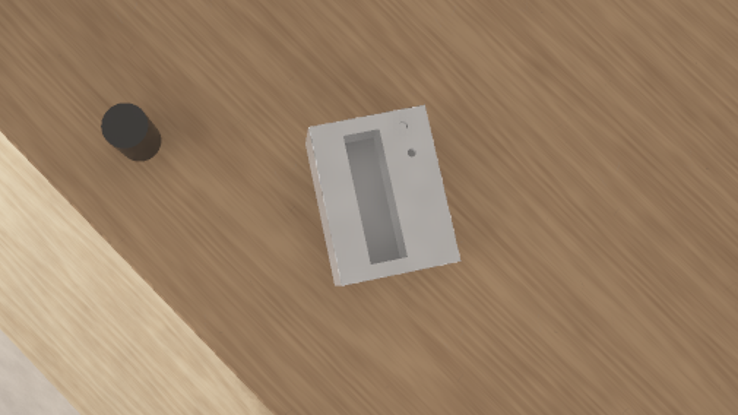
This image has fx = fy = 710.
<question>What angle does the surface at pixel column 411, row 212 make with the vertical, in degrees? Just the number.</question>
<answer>90</answer>
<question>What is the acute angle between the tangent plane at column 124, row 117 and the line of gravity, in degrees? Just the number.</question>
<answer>90</answer>
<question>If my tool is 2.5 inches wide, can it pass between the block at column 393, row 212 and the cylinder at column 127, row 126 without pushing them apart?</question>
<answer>Yep.</answer>
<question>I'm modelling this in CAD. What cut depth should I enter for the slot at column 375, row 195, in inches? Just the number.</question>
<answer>1.1</answer>
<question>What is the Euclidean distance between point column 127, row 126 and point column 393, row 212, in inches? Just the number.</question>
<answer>7.1</answer>
